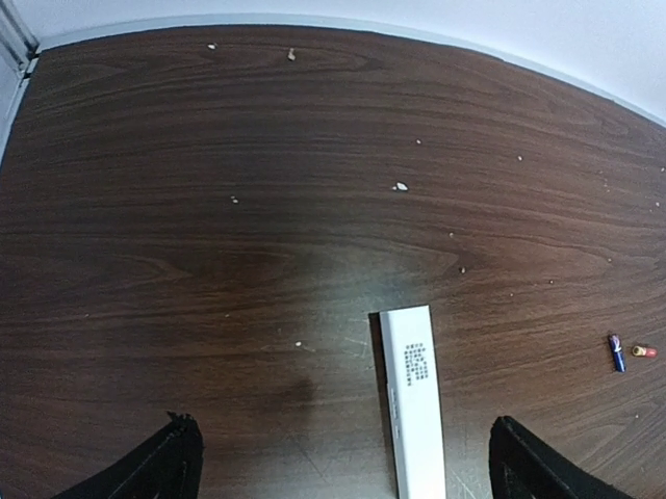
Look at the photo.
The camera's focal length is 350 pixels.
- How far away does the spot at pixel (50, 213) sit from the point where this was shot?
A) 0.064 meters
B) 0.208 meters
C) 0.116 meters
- B)
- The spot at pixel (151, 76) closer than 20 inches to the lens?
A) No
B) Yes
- B)
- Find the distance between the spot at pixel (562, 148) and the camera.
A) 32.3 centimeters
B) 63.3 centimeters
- A)
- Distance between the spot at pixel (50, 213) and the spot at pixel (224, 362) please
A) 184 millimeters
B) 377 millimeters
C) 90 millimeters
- A)
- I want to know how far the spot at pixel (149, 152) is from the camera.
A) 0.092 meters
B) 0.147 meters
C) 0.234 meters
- C)
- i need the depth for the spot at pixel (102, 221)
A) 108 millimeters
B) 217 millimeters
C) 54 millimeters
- B)
